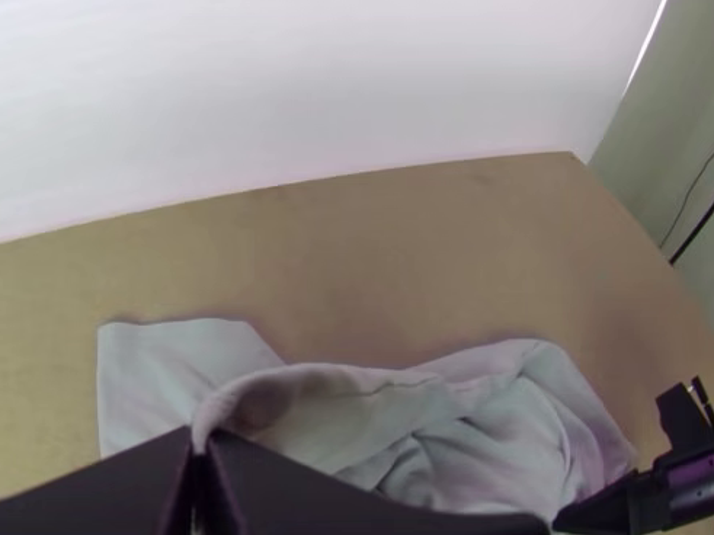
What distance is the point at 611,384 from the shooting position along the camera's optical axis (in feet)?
1.638

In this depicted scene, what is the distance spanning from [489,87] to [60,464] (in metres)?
0.659

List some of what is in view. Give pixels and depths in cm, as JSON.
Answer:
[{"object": "shirt", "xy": [480, 409], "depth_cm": 39.2}]

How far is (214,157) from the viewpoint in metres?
0.474

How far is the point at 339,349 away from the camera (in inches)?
16.34

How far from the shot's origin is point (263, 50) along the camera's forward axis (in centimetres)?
42.3

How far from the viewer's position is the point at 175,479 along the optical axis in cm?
6.3

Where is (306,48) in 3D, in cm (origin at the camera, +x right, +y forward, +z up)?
(-3.7, 44.9, 20.8)

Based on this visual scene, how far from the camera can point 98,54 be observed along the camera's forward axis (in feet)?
1.090

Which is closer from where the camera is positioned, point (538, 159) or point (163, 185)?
point (163, 185)

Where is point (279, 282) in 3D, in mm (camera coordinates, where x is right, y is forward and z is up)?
(-68, 443, -14)

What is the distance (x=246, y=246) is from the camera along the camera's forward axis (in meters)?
0.460

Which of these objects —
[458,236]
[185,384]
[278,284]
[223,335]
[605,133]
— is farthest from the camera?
[605,133]

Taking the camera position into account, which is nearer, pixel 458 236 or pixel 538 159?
pixel 458 236

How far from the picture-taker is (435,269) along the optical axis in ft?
1.701

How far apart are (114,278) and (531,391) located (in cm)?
37.7

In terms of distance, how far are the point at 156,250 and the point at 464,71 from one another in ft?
1.428

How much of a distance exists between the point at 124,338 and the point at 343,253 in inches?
8.86
